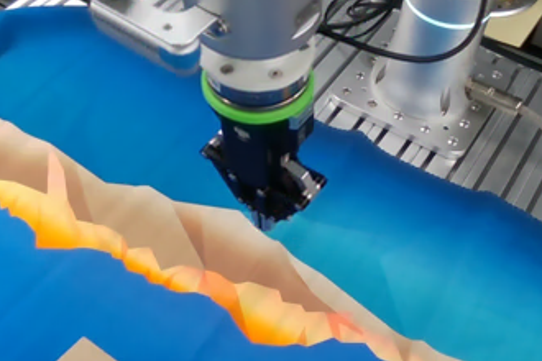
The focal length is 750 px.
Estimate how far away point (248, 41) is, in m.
0.504
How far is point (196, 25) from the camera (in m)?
0.517
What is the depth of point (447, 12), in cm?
100.3
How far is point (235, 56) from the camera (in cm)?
51.7
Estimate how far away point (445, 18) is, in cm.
101.2
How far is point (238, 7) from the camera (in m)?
0.480
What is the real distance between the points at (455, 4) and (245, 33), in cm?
57.3
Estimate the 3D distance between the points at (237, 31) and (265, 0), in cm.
3.0
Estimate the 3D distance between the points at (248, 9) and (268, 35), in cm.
2.6
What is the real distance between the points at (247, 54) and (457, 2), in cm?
56.3
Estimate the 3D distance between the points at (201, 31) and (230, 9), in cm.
4.2
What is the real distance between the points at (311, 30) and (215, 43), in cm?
6.7
